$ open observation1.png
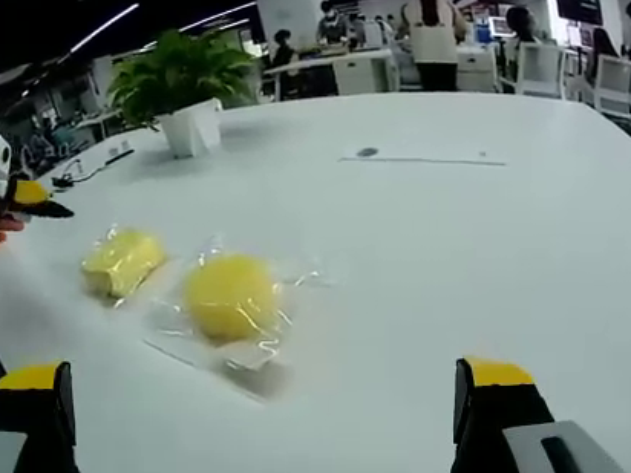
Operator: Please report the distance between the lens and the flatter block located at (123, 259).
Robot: The camera is 0.322 m from the flatter block located at (123, 259).
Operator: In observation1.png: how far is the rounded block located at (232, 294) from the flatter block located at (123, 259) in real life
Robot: Looks like 0.169 m.
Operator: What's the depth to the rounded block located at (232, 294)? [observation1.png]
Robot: I'd estimate 0.251 m.
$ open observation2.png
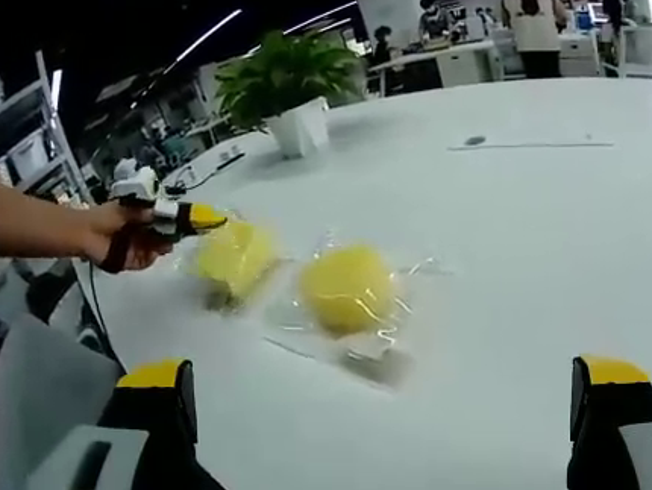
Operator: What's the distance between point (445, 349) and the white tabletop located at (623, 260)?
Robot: Straight line: 0.183 m.
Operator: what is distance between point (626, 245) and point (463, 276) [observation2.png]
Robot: I get 0.169 m.
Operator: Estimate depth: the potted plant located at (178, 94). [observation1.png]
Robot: 0.653 m or so.
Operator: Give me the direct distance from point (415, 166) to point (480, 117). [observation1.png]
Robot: My estimate is 0.380 m.
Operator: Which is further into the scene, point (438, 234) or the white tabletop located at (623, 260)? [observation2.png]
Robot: The more distant is point (438, 234).
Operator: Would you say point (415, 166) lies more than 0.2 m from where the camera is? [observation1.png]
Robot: Yes
